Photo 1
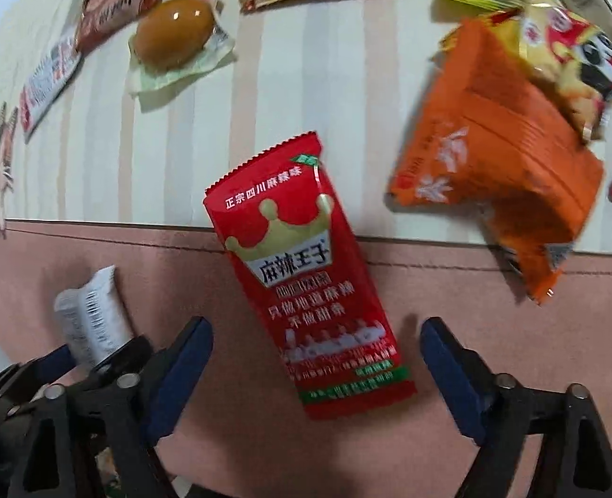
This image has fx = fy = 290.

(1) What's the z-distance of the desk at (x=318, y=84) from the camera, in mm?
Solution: 113 millimetres
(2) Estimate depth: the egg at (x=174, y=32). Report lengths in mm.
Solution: 100 millimetres
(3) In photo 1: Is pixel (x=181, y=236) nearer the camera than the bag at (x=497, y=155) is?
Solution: no
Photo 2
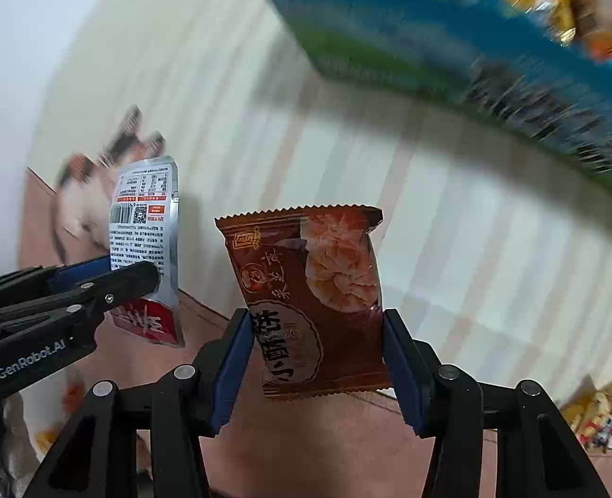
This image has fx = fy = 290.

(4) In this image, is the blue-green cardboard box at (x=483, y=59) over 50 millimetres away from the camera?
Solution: yes
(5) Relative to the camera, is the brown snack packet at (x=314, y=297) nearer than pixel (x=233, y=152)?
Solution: yes
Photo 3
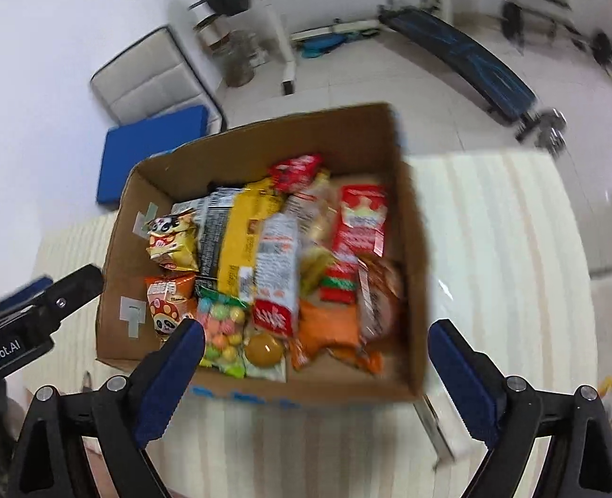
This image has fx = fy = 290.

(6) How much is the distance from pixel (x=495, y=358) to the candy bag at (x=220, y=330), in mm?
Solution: 284 millimetres
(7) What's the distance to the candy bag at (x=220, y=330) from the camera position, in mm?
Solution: 286 millimetres
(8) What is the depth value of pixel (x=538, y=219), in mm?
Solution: 259 millimetres
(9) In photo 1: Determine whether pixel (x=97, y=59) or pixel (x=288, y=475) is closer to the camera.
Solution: pixel (x=97, y=59)
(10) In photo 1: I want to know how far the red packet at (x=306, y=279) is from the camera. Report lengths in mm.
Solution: 124 millimetres
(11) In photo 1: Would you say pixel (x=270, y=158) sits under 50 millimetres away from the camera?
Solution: no
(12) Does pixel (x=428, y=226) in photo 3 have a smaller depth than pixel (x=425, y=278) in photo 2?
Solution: no
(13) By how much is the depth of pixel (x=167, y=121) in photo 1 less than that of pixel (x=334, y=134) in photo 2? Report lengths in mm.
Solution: 73 millimetres
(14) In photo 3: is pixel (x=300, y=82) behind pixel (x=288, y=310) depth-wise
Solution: yes
